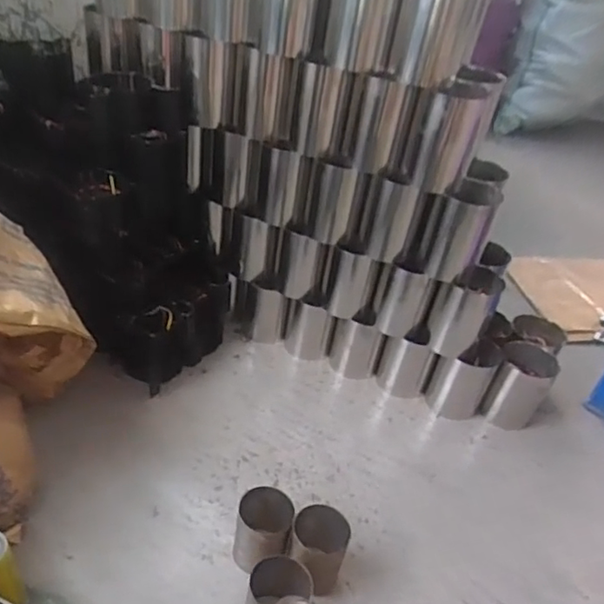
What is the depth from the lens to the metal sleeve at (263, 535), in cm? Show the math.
Edge pixels: (260, 486), (248, 573)
True size across the view ~ 14.7 cm
Size in the image = sqrt((260 - 248)**2 + (573 - 486)**2) = 88 px
Focal length ~ 570 px
Distance from the camera = focal length * true size / size in the image = 570 * 14.7 / 88 = 95.2 cm
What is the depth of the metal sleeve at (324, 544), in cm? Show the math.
Edge pixels: (339, 511), (315, 594)
True size across the view ~ 14.2 cm
Size in the image = sqrt((339 - 315)**2 + (594 - 511)**2) = 86 px
Distance from the camera = focal length * true size / size in the image = 570 * 14.2 / 86 = 94.1 cm
